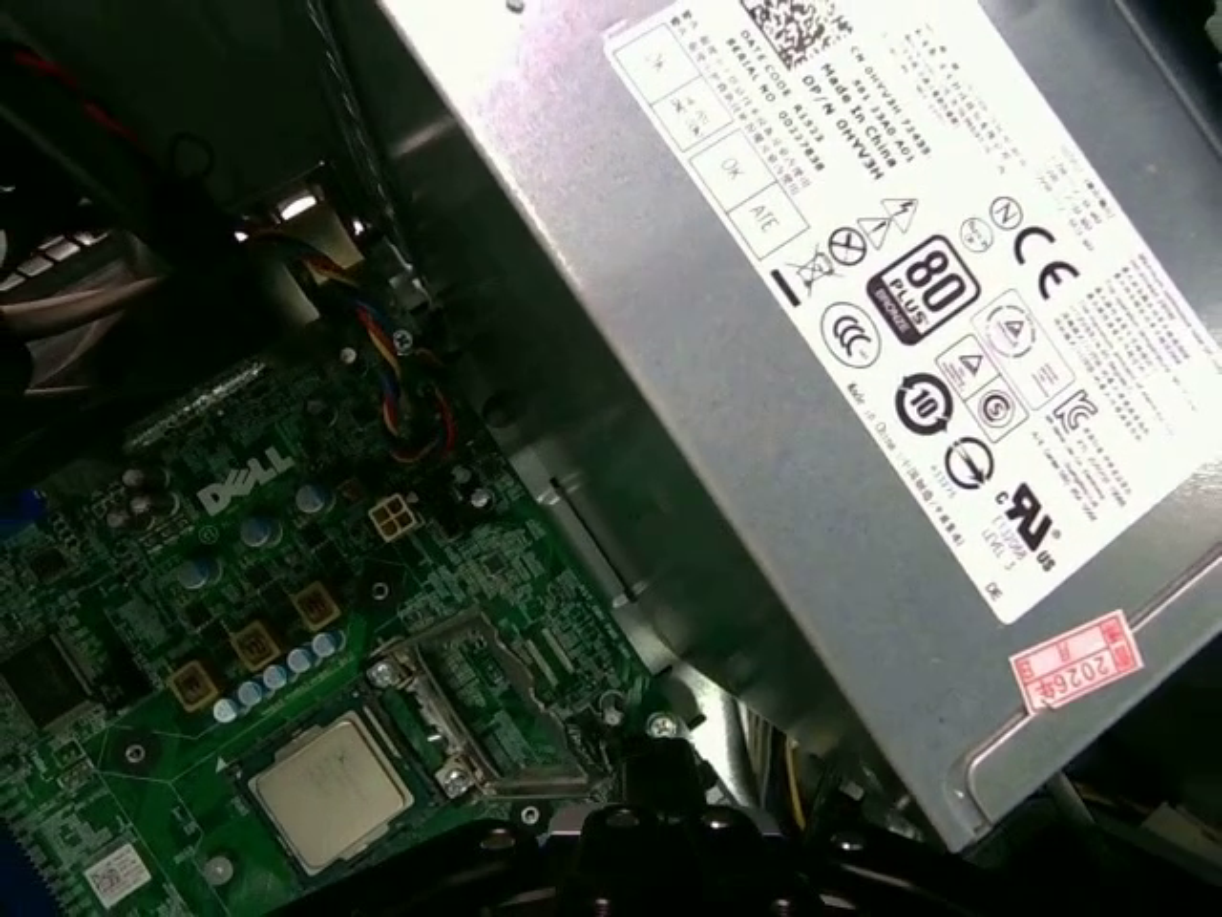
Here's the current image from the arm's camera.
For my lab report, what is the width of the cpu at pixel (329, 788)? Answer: 1.3 in
